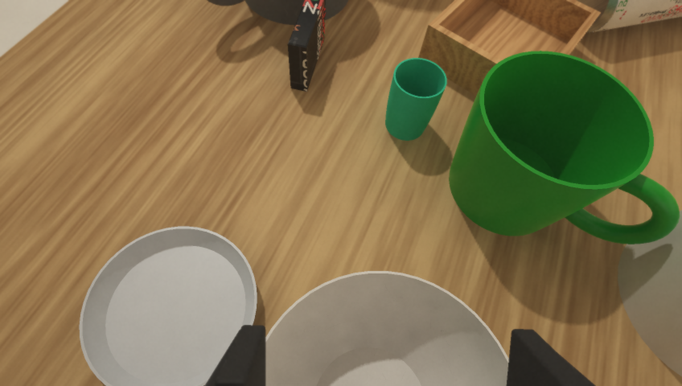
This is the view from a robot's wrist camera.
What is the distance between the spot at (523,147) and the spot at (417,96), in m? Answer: approx. 0.075 m
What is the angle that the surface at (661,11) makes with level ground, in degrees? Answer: approx. 85 deg
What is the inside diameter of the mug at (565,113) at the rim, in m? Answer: approx. 0.076 m
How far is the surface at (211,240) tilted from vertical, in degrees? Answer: approx. 29 deg
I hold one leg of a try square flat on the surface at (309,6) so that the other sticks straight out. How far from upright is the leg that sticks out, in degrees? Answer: approx. 0 deg
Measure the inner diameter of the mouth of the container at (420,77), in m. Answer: approx. 0.028 m
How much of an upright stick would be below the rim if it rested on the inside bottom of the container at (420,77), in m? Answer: approx. 0.040 m
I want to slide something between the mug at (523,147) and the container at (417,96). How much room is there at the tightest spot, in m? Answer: approx. 0.019 m
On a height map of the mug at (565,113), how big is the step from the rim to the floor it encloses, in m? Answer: approx. 0.064 m
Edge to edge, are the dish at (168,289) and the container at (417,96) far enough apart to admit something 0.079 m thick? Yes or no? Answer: yes
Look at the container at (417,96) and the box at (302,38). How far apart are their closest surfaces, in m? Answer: approx. 0.054 m
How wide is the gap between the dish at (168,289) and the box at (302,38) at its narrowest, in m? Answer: approx. 0.115 m
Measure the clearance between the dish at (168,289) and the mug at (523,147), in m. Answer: approx. 0.121 m
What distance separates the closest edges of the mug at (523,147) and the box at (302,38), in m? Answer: approx. 0.102 m
